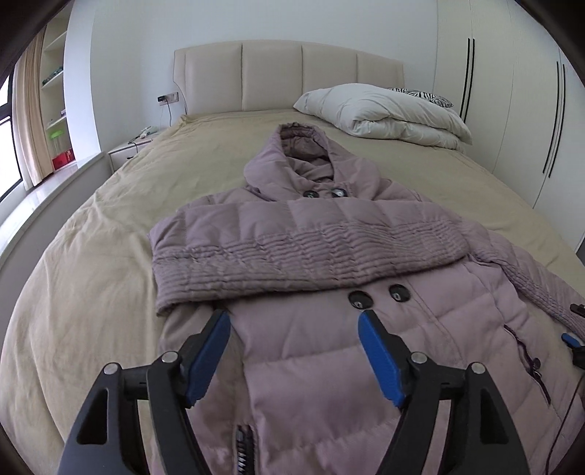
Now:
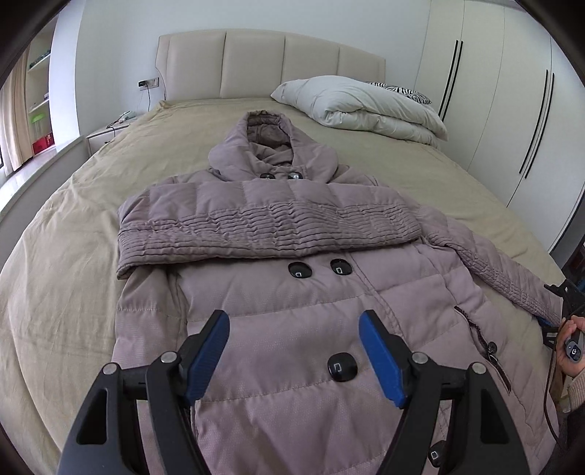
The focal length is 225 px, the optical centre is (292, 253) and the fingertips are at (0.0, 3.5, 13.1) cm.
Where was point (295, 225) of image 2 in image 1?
[352, 251]
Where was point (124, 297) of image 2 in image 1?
[167, 338]
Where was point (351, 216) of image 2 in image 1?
[403, 237]
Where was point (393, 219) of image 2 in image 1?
[441, 237]
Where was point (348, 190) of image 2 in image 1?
[397, 208]
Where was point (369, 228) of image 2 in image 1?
[421, 249]
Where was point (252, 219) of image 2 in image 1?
[305, 245]
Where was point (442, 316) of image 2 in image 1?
[494, 337]
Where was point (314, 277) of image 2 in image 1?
[376, 307]
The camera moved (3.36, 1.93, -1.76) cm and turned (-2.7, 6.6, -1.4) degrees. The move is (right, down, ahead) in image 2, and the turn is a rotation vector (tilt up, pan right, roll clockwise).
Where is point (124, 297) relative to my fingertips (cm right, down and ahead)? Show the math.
Match in image 1: (167, 338)
Lens distortion: too large to triangulate
Estimated depth ≈ 15.9 cm
Right of the camera ≈ -15.3 cm
Down from the camera ≈ 4.0 cm
From the fingertips = (right, down, depth) - fingertips = (-15.3, 4.0, 15.9) - (0.0, 3.5, 13.1) = (-15.3, 0.5, 2.8) cm
Between the fingers? no
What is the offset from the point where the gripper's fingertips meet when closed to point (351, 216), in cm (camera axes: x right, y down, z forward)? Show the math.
Match in image 1: (403, 237)
Lens distortion: too large to triangulate
Estimated depth ≈ 29.0 cm
Right of the camera ≈ 7.8 cm
Down from the camera ≈ -4.9 cm
From the fingertips = (right, down, depth) - fingertips = (7.8, -4.9, 29.0) - (0.0, 3.5, 13.1) = (7.8, -8.4, 15.9) cm
Between the fingers? no
